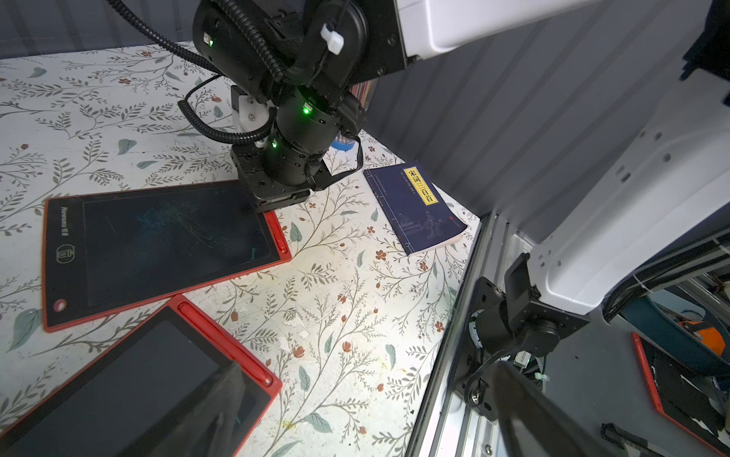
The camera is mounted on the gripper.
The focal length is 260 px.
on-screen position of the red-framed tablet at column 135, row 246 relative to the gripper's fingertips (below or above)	above
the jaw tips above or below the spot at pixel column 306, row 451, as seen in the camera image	above
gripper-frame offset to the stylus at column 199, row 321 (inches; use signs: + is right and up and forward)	[-7, -4, 5]
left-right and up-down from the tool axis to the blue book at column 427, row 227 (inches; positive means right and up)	[4, -5]
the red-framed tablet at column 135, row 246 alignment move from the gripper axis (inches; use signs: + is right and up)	[-10, -2]
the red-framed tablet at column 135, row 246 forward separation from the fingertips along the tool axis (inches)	7
